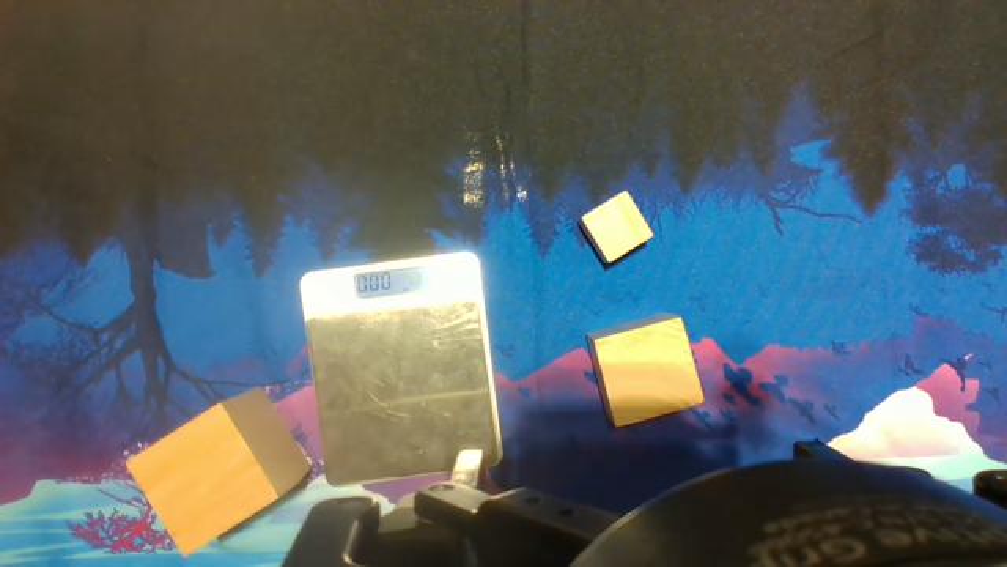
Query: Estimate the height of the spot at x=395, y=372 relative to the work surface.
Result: 0.6 inches
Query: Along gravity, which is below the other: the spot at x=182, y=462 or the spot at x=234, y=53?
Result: The spot at x=234, y=53
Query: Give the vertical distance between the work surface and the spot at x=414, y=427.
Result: 0.6 inches
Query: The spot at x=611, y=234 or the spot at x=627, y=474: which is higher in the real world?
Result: The spot at x=611, y=234
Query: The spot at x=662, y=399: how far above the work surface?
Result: 1.9 inches
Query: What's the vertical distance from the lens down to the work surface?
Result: 16.8 inches
